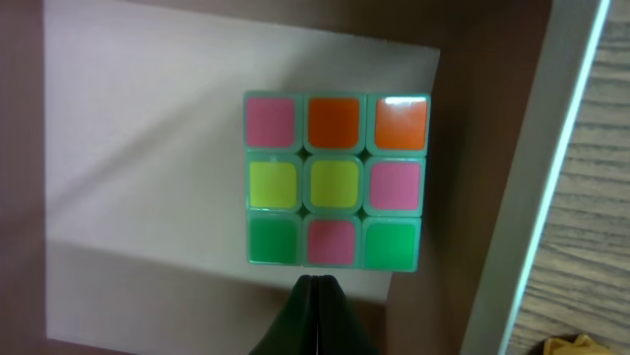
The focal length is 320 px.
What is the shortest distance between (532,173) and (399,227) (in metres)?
0.040

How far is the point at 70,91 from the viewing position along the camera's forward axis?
0.156 meters

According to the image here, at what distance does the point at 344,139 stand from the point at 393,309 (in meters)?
0.101

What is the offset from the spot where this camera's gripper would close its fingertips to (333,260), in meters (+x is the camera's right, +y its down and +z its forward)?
(0.007, -0.008, 0.006)

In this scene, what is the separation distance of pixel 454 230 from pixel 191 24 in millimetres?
141

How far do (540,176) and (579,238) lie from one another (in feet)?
0.416

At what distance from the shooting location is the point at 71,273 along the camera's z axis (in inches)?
6.83

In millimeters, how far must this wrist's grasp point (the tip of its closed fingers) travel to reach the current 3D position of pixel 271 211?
27

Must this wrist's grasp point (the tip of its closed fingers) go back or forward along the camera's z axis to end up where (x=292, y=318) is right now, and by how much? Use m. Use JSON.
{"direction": "back", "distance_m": 0.028}

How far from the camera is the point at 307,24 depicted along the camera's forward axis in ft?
0.468

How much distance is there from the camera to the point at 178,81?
152mm

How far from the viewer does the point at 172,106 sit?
0.505 ft

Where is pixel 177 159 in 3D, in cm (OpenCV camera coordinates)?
(-6.7, -0.8, 15.9)

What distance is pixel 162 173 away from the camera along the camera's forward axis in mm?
160

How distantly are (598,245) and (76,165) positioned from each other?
0.263m

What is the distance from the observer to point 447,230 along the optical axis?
0.350 ft

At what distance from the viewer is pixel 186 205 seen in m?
0.163

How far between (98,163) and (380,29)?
15.2cm

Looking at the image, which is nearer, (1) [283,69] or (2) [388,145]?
(2) [388,145]

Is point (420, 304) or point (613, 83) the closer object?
point (420, 304)

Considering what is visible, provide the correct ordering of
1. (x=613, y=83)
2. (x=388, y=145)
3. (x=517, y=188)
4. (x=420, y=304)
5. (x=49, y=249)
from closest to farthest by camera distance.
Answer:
(x=517, y=188), (x=388, y=145), (x=420, y=304), (x=613, y=83), (x=49, y=249)

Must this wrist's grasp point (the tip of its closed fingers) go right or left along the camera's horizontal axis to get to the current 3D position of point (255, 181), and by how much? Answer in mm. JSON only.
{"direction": "left", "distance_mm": 17}

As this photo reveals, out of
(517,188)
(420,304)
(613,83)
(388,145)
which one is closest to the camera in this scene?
(517,188)

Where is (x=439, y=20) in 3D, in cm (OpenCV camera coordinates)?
(5.6, -6.8, 13.9)

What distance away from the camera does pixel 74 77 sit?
15.4 cm

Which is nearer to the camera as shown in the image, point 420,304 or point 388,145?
point 388,145

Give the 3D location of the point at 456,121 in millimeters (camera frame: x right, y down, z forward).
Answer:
(51, -19, 112)
